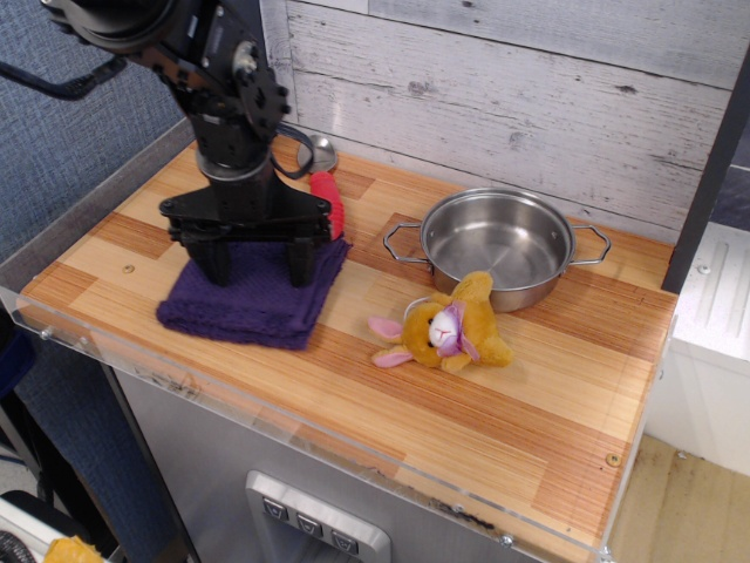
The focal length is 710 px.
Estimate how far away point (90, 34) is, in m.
0.257
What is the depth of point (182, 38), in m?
0.293
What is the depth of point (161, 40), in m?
0.280
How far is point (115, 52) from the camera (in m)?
0.303
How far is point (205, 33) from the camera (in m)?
0.298
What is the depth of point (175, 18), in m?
0.284
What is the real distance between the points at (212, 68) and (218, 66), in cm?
0.5
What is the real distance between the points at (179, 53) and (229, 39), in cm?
2.8
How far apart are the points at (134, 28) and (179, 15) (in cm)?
3.8
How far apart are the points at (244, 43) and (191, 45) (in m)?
0.039
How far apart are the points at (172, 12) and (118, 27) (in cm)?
3.4
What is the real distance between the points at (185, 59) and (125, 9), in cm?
4.5
